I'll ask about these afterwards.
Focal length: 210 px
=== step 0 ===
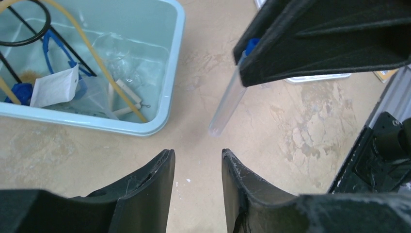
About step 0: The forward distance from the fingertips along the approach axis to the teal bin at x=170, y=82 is 13.5 centimeters.
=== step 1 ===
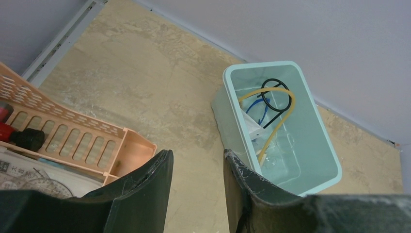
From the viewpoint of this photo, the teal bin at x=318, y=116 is 47.0 centimeters away.
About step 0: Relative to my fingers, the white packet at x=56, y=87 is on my left.
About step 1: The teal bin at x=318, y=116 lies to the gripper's right.
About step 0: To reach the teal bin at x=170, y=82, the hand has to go left.
